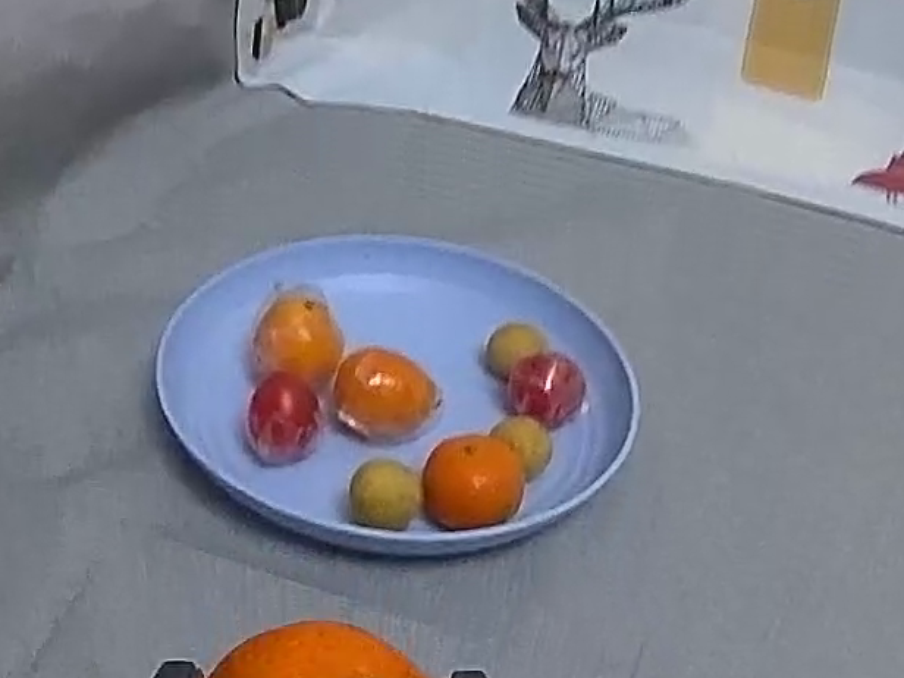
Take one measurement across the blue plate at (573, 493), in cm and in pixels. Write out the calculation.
True size ≈ 19.6 cm
Edges: (154, 372), (639, 421)
Apparent size = √((639 - 154)² + (421 - 372)²) = 487 px
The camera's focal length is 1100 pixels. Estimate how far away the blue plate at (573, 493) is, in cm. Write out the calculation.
Distance = focal length · true size / apparent size = 1100 · 19.6 / 487 = 44.3 cm
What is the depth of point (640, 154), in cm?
66.0
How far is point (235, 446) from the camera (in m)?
0.435
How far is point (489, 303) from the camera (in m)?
0.505
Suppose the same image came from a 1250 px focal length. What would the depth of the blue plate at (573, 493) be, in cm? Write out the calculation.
Distance = focal length · true size / apparent size = 1250 · 19.6 / 487 = 50.3 cm
